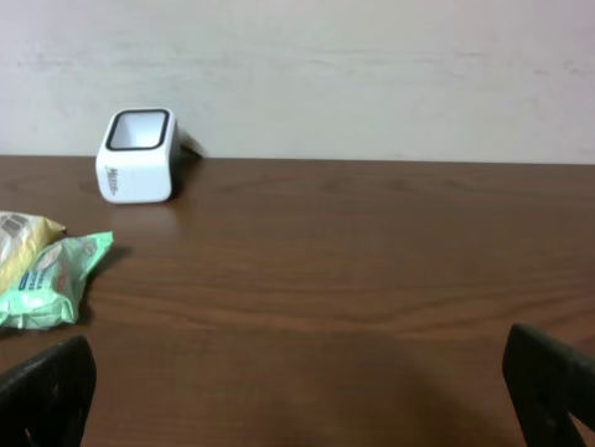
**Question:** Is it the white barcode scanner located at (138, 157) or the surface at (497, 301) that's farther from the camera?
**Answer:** The white barcode scanner located at (138, 157).

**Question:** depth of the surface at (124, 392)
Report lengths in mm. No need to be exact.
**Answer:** 272 mm.

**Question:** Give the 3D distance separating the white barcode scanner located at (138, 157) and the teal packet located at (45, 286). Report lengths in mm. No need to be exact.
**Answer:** 202 mm.

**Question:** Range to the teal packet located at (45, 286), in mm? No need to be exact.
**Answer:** 309 mm.

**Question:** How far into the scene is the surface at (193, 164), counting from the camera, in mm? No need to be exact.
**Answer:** 597 mm.

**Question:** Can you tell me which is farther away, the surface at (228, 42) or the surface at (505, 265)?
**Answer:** The surface at (228, 42).

